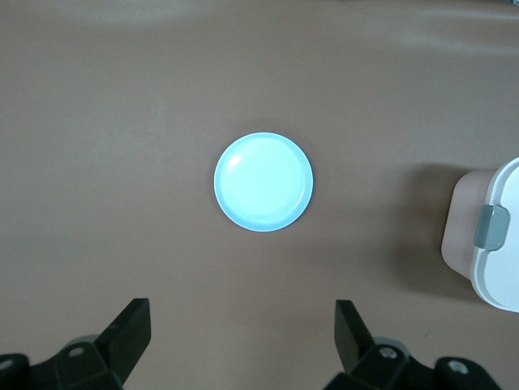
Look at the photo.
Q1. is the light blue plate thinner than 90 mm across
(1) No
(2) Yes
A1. (1) No

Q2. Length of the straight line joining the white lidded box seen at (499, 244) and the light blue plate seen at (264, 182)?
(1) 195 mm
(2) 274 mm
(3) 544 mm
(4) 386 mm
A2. (4) 386 mm

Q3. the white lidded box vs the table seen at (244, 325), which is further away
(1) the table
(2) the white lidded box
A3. (1) the table

